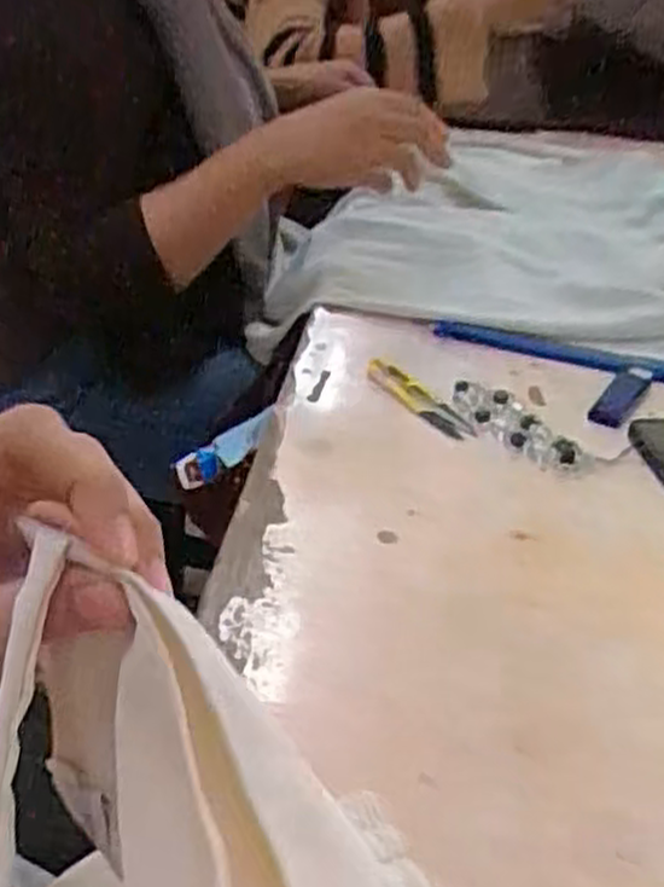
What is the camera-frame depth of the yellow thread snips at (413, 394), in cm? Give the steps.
Opposite edges: (368, 363), (469, 437)
True size across the line of sight ≈ 8.6 cm
Apparent size = √((469 - 368)² + (437 - 363)²) = 125 px
Focal length ≈ 940 px
Distance = focal length · true size / apparent size = 940 · 8.6 / 125 = 64.7 cm
